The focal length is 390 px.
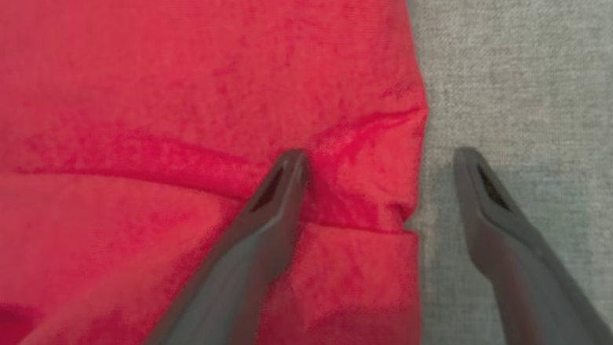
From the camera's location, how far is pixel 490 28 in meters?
0.093

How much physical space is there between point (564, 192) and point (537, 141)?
0.045ft

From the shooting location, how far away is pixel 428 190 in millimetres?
98

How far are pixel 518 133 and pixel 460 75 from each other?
21 millimetres

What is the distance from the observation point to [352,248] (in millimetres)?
99

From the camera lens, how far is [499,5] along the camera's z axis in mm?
92

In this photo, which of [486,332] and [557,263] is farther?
[486,332]

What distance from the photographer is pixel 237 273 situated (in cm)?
7.8

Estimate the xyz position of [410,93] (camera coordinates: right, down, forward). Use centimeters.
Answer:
(2.7, -2.1, 9.8)

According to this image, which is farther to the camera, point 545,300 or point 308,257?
point 308,257

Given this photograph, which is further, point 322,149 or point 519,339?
point 322,149

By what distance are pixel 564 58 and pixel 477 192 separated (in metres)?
0.042

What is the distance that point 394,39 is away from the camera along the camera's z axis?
0.096 meters

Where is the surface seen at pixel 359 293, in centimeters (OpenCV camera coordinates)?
(1.3, 2.9, 9.8)

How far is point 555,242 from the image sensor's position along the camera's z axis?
87 millimetres

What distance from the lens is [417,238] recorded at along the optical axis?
97 millimetres

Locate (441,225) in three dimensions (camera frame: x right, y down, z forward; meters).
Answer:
(0.034, 0.014, 0.097)

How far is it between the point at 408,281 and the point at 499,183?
3.3cm

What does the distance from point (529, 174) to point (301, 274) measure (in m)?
0.061

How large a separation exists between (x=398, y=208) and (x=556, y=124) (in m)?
0.045

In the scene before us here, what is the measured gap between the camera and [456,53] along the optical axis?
3.77 inches
